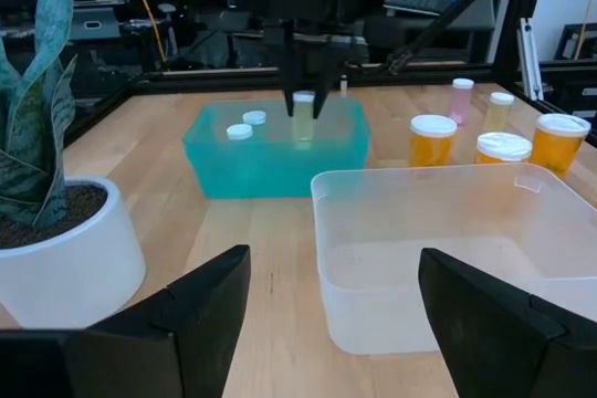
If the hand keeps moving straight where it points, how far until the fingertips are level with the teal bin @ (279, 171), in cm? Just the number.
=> 26.3
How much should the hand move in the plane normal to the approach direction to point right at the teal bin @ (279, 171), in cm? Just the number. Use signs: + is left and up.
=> (3.7, -4.1)
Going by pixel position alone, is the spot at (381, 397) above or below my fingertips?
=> below
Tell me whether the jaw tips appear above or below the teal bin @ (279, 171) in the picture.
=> below
